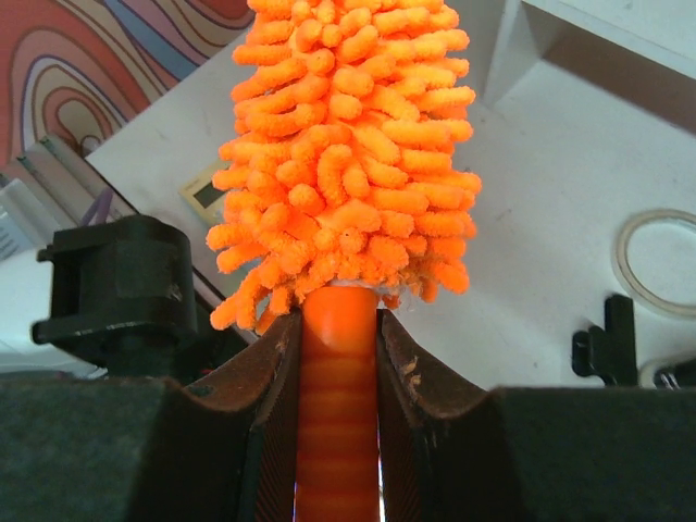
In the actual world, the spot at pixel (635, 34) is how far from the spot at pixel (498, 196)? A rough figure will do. 15 centimeters
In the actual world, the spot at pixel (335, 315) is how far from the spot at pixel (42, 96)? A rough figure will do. 50 centimeters
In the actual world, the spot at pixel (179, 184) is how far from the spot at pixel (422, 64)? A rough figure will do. 35 centimeters
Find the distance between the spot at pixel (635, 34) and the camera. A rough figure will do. 29 centimeters
